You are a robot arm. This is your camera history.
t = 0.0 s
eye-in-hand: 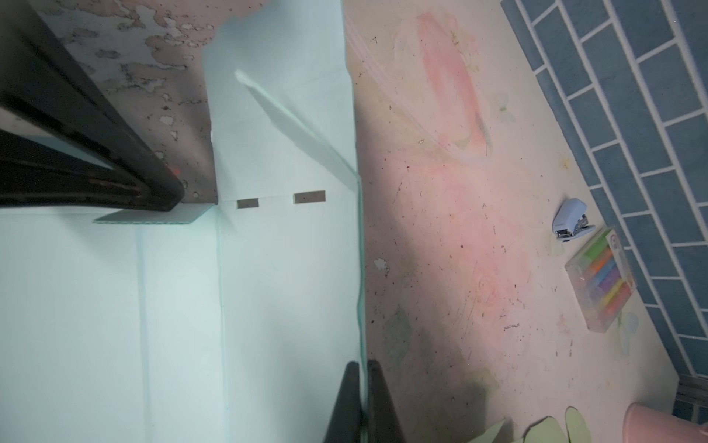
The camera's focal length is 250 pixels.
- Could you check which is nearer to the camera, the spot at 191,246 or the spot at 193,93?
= spot at 191,246
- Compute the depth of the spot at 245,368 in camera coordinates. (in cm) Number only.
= 14.1
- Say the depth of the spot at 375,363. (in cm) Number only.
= 9.1
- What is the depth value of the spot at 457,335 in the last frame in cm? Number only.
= 26.0
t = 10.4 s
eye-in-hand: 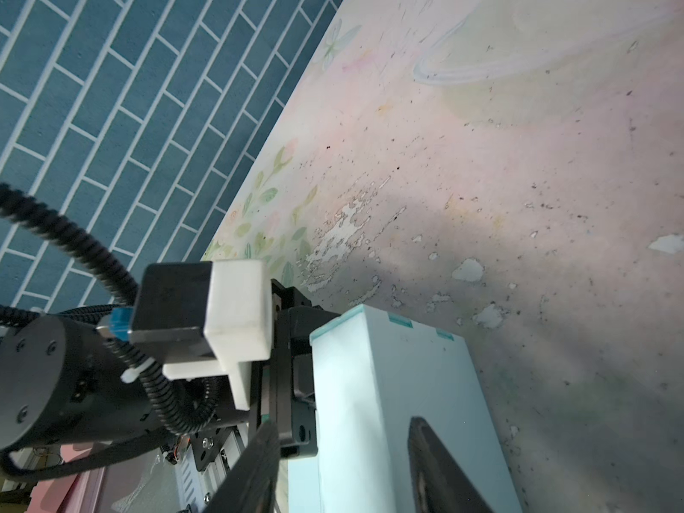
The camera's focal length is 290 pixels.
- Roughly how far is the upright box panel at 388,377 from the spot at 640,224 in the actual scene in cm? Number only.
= 16.6
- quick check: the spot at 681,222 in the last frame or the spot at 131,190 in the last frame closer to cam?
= spot at 681,222 in the last frame
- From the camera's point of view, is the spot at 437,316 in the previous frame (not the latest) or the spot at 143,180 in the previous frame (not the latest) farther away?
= spot at 437,316 in the previous frame (not the latest)
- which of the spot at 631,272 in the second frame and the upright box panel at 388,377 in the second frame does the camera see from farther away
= spot at 631,272 in the second frame
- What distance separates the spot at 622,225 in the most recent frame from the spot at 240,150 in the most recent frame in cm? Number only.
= 61.4
